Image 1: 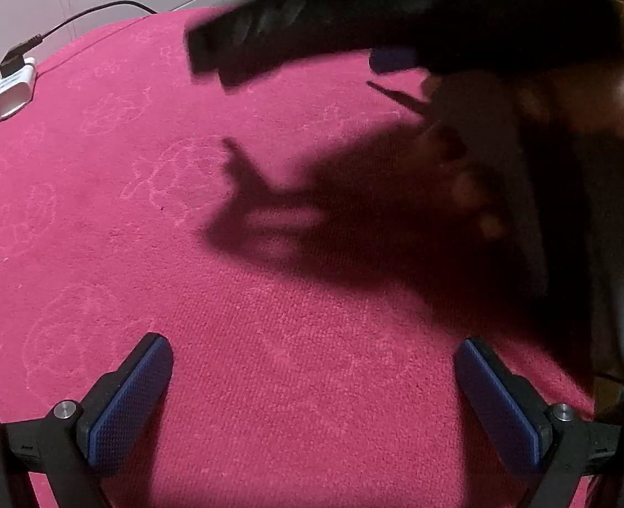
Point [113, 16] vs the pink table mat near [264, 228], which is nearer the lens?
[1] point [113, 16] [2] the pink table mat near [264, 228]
[2] the pink table mat near [264, 228]
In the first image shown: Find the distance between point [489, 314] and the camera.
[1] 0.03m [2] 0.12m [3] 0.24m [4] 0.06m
[2] 0.12m
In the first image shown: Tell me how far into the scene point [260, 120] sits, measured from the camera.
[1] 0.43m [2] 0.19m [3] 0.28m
[2] 0.19m
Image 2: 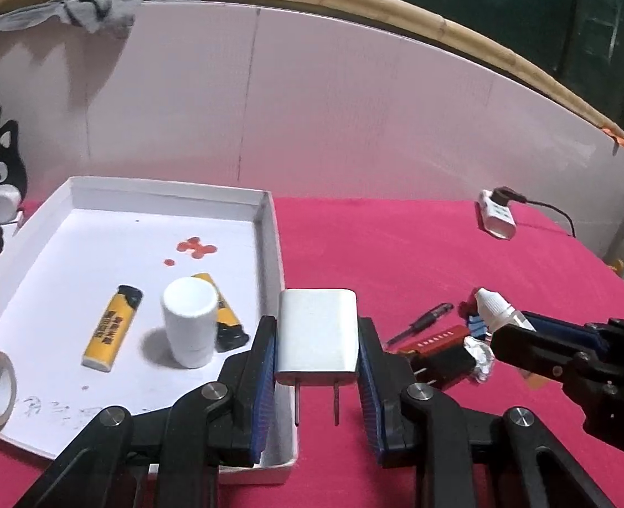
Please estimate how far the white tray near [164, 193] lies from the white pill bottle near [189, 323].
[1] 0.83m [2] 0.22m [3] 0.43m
[2] 0.22m
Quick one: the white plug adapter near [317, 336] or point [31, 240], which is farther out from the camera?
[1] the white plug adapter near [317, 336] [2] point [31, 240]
[2] point [31, 240]
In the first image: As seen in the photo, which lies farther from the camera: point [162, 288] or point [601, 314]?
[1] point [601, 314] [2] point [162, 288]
[2] point [162, 288]
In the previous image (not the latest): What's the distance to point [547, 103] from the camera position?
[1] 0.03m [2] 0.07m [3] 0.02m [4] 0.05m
[2] 0.07m
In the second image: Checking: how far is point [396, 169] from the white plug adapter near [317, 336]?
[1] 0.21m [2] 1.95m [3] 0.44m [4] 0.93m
[3] 0.44m
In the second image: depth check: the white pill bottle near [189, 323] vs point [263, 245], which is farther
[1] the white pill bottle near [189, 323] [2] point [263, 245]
[2] point [263, 245]
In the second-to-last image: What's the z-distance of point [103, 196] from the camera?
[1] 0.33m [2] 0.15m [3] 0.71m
[2] 0.15m
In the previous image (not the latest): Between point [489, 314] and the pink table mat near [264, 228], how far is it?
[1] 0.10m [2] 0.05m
[1] 0.10m
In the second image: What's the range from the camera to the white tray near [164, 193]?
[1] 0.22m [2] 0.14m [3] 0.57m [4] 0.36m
[4] 0.36m
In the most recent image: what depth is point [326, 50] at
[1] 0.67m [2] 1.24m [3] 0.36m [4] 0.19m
[3] 0.36m
